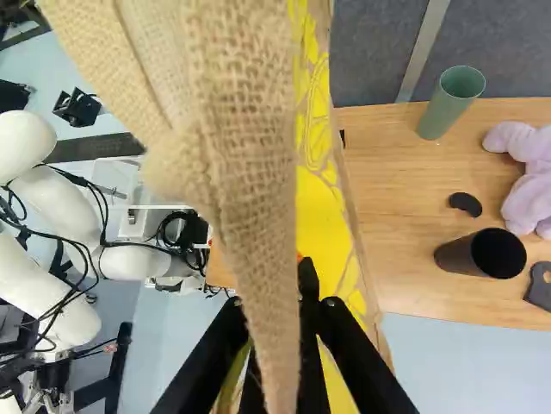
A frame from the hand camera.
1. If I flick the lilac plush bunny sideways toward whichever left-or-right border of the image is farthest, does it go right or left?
left
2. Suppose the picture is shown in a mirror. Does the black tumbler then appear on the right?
no
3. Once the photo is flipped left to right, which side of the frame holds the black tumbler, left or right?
left
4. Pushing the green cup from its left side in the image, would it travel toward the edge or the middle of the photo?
the edge
